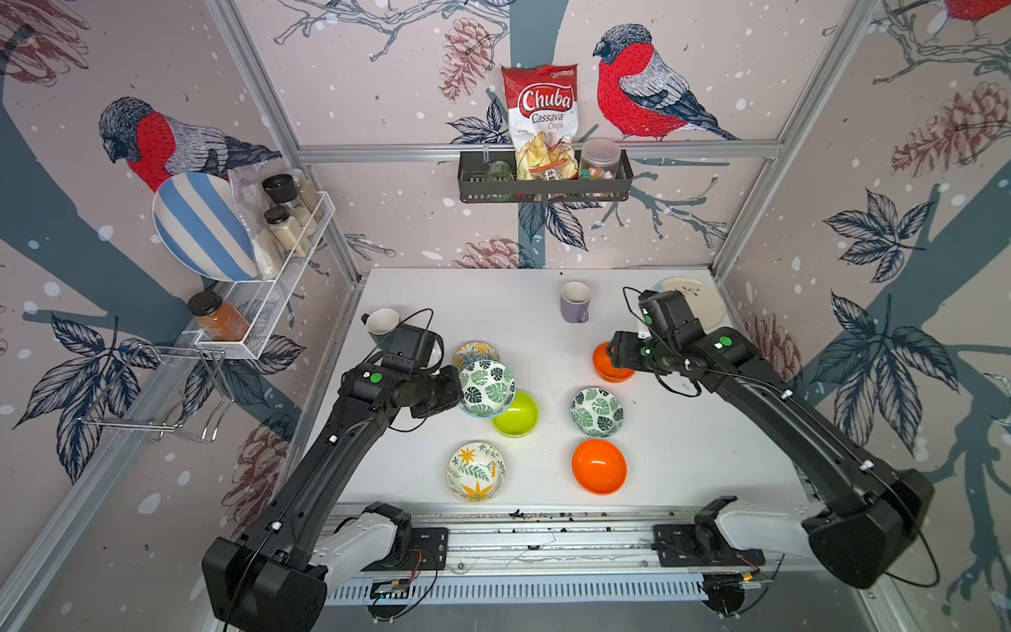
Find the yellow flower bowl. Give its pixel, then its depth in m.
(476, 472), 0.829 m
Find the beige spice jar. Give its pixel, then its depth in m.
(286, 227), 0.769 m
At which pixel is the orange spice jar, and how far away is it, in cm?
(219, 319), 62.3 cm
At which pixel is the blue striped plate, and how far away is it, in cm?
(199, 219), 67.9 cm
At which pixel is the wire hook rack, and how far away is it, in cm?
(109, 422), 53.0 cm
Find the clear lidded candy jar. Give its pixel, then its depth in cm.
(601, 157), 83.0 cm
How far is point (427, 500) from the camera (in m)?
0.813
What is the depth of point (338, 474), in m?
0.450
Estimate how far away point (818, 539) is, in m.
0.440
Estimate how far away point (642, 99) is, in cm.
89.4
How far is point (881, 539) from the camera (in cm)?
37.7
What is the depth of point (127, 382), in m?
0.568
